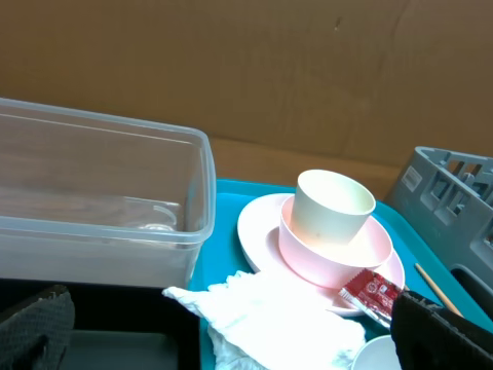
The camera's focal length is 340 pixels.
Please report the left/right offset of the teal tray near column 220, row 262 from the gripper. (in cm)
1.3 cm left
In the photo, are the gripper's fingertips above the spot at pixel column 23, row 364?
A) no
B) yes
B) yes
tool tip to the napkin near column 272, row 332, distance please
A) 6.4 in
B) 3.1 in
A) 6.4 in
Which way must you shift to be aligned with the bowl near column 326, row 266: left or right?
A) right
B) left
A) right
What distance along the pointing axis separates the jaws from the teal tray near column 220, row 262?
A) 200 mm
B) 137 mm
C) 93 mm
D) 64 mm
A) 200 mm
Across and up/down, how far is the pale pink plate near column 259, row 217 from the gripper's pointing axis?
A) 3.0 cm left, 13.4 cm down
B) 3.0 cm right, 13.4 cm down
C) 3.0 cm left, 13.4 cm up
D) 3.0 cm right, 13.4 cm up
B) 3.0 cm right, 13.4 cm down
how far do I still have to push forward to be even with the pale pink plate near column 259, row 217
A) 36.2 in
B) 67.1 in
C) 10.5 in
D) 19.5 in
C) 10.5 in
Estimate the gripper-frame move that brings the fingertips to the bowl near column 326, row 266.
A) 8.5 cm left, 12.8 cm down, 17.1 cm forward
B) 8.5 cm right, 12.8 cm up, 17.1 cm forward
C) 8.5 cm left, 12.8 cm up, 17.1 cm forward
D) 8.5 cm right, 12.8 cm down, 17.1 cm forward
D) 8.5 cm right, 12.8 cm down, 17.1 cm forward
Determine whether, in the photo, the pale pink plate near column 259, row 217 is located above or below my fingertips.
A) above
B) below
A) above
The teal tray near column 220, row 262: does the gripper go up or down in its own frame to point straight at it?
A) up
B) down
B) down
